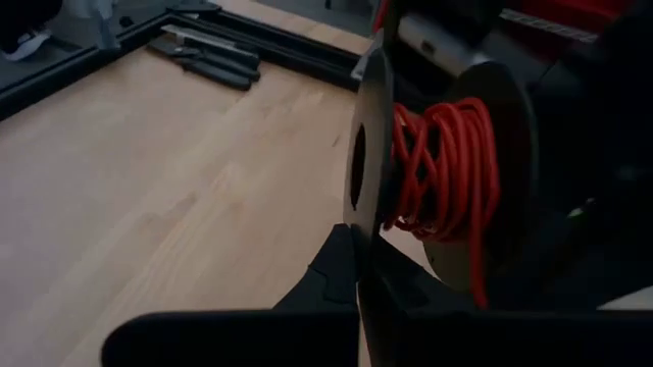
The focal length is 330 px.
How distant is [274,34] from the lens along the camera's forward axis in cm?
49.8

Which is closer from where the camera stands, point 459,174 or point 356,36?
point 459,174

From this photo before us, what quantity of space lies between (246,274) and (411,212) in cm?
19.1

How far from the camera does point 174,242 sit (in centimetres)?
26.6

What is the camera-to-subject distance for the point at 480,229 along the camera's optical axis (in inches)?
3.88

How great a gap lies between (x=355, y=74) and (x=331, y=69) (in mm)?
35

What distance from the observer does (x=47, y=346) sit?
8.05 inches

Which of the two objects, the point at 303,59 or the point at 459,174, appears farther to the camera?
the point at 303,59

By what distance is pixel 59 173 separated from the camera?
28.9cm

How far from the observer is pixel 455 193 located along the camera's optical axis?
0.099 metres

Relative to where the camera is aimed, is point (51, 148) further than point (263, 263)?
Yes

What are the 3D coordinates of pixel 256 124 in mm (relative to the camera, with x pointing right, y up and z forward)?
(-83, 71, 380)

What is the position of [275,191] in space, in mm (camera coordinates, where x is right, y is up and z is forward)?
(-51, -5, 320)

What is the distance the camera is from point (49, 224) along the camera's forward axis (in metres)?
0.257

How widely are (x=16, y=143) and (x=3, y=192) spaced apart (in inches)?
2.40

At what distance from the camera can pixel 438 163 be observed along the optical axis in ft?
0.329

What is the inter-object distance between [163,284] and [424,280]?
0.754 ft

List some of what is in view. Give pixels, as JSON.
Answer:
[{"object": "red-orange cord", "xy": [444, 168]}]
